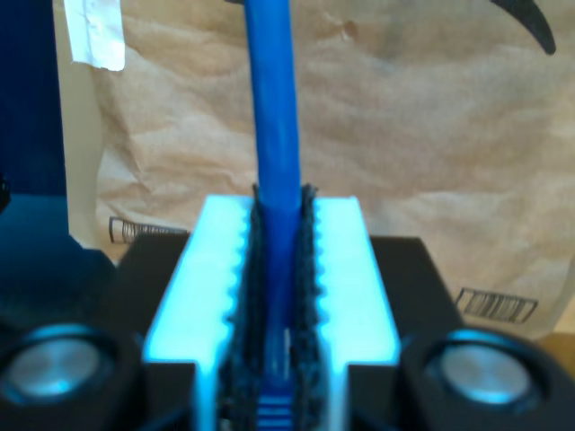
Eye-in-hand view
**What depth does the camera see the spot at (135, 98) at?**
48.2 centimetres

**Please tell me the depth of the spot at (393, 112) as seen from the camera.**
47.5 centimetres

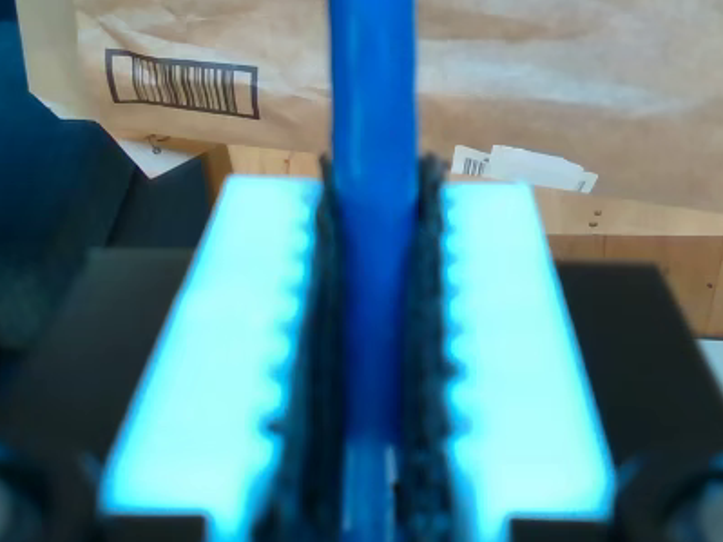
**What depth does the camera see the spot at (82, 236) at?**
108.5 centimetres

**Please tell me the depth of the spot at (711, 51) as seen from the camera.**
52.8 centimetres

